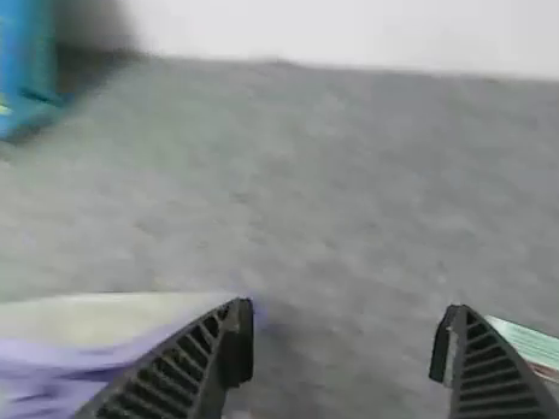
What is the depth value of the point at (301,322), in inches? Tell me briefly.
The point at (301,322) appears at a camera distance of 12.7 in.
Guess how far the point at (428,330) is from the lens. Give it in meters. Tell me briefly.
Seen from the camera, the point at (428,330) lies at a depth of 0.300 m.
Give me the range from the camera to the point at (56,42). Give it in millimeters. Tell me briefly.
The estimated depth of the point at (56,42) from the camera is 665 mm.
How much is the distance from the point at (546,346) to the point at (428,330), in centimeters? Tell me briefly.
The Euclidean distance from the point at (546,346) to the point at (428,330) measures 6.0 cm.
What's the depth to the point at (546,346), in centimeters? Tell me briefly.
Looking through the camera, the point at (546,346) is about 26.6 cm away.
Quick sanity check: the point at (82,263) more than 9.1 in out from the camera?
yes
